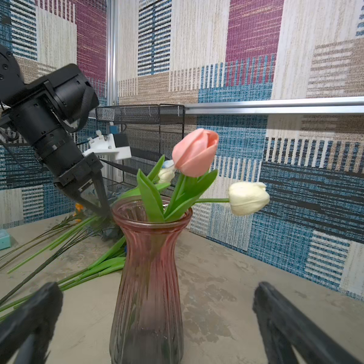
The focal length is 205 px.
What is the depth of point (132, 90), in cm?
84.2
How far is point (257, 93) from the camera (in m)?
0.550
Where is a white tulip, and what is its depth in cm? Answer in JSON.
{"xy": [247, 199], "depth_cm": 21.8}
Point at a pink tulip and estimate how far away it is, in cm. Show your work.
Pixel: (195, 152)
Opposite edges: (184, 174), (205, 129)
Size in pixels = √((205 - 184)² + (174 - 129)²) = 50 px
Actual size ≈ 3.9 cm
Depth = focal length × actual size / size in pixels = 205 × 3.9 / 50 = 16.0 cm
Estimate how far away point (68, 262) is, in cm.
49.8
